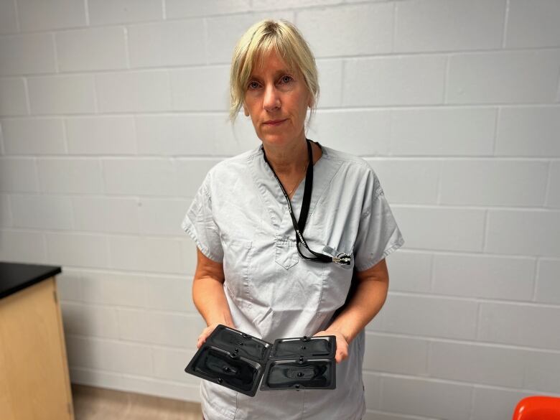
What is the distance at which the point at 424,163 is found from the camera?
57.9 inches

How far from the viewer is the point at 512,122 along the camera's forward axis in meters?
1.38

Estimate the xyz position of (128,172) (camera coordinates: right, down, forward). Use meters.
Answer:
(-0.71, -0.18, 1.77)

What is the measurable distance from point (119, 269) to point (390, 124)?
1.45m

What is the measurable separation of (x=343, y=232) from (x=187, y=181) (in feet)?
3.09

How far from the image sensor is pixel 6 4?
5.69 feet

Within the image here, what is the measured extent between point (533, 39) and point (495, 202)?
58cm

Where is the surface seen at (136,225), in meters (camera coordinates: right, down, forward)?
(-0.69, 0.07, 1.81)

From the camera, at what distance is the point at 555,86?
133 centimetres

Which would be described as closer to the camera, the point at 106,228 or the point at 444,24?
the point at 444,24

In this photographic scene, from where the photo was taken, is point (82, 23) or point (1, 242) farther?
point (1, 242)

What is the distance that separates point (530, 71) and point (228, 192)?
1.17 meters

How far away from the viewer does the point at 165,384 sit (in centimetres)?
196

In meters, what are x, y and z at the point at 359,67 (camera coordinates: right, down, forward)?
(0.31, -0.56, 1.46)

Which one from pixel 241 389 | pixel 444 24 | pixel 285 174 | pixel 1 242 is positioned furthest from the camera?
pixel 1 242

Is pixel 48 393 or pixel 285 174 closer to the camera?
pixel 285 174

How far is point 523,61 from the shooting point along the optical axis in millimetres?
1337

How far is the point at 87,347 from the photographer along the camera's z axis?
2020 mm

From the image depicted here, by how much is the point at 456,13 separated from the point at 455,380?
4.84ft

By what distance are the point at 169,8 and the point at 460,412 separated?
214 centimetres

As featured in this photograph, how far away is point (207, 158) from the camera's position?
1.67 metres

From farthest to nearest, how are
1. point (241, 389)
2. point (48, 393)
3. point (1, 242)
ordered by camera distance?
point (1, 242), point (48, 393), point (241, 389)

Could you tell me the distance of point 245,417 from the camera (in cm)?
103
